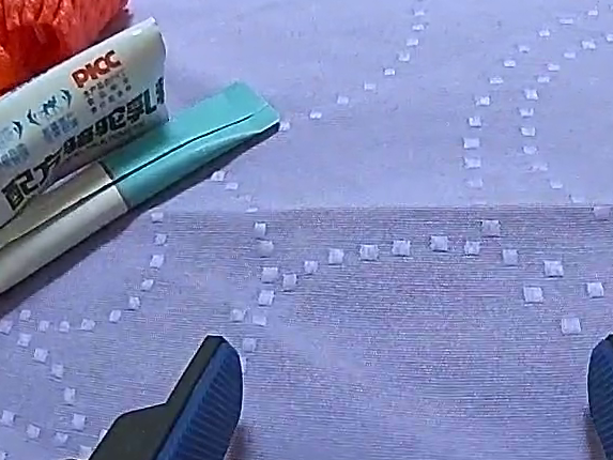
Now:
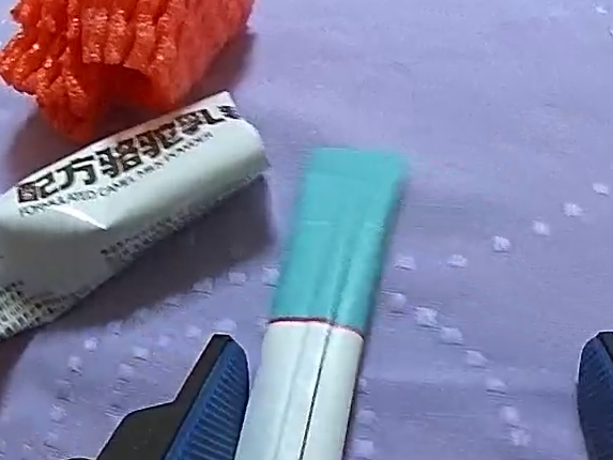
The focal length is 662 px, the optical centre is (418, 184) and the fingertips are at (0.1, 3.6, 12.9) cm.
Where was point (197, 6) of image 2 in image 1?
out of view
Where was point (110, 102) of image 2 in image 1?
[28, 59]
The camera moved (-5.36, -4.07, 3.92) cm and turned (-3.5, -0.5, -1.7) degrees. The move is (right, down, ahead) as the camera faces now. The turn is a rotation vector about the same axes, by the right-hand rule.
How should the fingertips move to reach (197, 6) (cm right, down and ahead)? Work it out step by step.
Same point in image 1: out of view, so can't triangulate
Estimated depth ~ 14.7 cm
Right of the camera ~ -5.2 cm
Down from the camera ~ -4.2 cm
From the fingertips = (right, down, depth) - fingertips = (-5.2, -4.2, 14.7) - (0.1, 3.6, 12.9) = (-5.3, -7.8, 1.8) cm
Between the fingers? no
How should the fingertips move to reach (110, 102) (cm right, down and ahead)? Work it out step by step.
Same point in image 1: (28, 59)
Lens distortion: too large to triangulate
Estimated depth ~ 15.2 cm
Right of the camera ~ -7.7 cm
Down from the camera ~ -2.1 cm
From the fingertips = (right, down, depth) - fingertips = (-7.7, -2.1, 15.2) - (0.1, 3.6, 12.9) = (-7.8, -5.7, 2.3) cm
Between the fingers? no
